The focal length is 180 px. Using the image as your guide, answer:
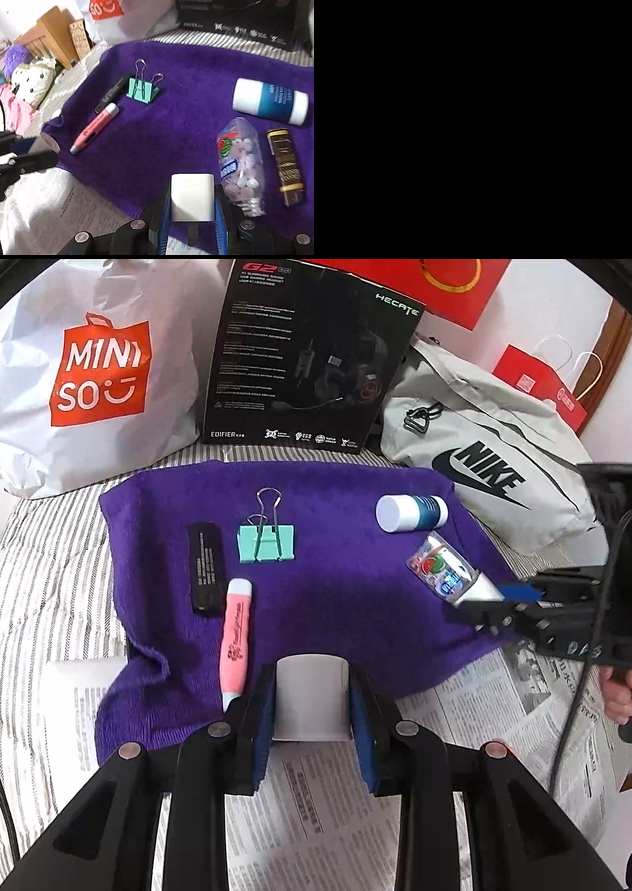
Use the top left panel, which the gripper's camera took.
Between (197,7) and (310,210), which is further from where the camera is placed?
(197,7)

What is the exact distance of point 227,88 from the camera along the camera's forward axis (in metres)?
0.210

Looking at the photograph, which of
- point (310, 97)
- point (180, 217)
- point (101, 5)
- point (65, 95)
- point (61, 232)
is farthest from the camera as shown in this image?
point (65, 95)

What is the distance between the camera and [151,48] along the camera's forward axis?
0.266 meters

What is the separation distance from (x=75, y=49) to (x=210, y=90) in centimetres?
81.4

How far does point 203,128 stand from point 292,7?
0.715 feet

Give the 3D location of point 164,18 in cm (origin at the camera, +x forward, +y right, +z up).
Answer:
(31.8, 0.4, 21.5)

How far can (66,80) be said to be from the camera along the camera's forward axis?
0.392 metres

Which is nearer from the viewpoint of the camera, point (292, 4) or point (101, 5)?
point (292, 4)

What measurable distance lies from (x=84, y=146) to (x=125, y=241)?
7.60 inches

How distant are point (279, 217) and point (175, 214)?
9.9cm

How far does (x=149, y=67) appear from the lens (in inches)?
10.83

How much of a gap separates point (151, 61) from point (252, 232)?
26.3 centimetres

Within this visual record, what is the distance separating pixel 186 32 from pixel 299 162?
0.305m

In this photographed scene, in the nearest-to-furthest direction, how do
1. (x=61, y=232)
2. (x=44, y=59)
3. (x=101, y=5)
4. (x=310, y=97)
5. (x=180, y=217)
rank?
(x=180, y=217)
(x=310, y=97)
(x=61, y=232)
(x=101, y=5)
(x=44, y=59)

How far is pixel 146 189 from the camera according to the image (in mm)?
178

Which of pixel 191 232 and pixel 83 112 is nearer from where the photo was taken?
pixel 191 232

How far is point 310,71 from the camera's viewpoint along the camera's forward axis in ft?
0.482

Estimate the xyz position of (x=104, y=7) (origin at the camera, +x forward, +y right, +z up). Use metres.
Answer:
(0.271, -0.104, 0.214)

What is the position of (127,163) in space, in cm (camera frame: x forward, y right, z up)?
(20.2, -3.3, -3.9)

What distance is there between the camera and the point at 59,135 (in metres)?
0.243

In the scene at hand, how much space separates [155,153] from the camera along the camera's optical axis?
19.7 cm

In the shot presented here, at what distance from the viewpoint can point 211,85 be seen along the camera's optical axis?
221 millimetres
